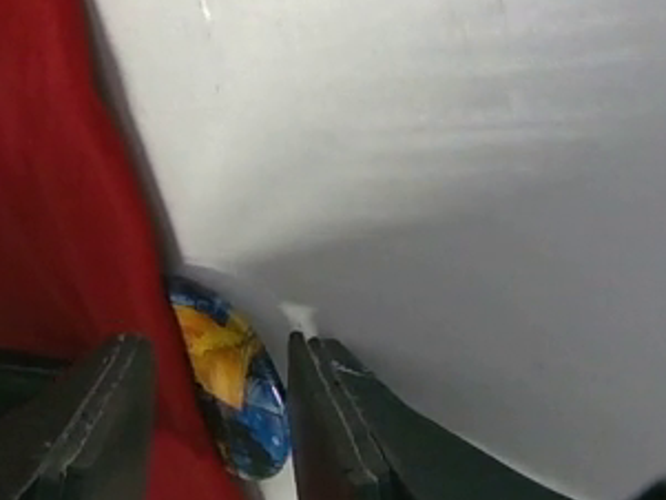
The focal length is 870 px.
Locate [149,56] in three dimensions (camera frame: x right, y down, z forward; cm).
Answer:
(-3.0, -3.2, 14.1)

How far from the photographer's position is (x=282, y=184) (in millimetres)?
139

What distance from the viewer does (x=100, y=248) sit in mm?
171

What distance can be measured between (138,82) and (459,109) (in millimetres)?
59

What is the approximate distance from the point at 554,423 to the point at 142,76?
85 millimetres

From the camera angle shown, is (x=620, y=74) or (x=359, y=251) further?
(x=359, y=251)

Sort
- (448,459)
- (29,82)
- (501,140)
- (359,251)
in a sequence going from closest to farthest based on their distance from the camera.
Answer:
(448,459)
(501,140)
(359,251)
(29,82)

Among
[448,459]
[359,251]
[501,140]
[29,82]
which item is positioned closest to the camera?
[448,459]

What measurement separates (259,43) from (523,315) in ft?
0.176

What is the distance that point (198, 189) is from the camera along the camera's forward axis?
0.493 ft

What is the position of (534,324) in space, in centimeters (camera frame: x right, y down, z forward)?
(2.7, 1.0, 12.5)

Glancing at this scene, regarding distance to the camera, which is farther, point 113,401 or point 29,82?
point 29,82

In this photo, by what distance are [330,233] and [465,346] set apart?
0.087ft

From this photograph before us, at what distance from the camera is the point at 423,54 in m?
0.113

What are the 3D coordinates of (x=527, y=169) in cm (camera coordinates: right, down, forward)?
(2.4, -1.0, 11.3)

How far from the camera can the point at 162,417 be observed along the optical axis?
0.186 metres

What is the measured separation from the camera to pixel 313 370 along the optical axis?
133 mm

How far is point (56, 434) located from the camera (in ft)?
0.299

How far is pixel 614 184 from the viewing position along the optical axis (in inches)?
4.25

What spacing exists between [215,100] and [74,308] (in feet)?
0.244

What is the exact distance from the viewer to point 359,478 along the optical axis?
0.291ft

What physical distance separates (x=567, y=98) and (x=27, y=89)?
0.334 feet

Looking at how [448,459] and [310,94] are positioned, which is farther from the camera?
[310,94]
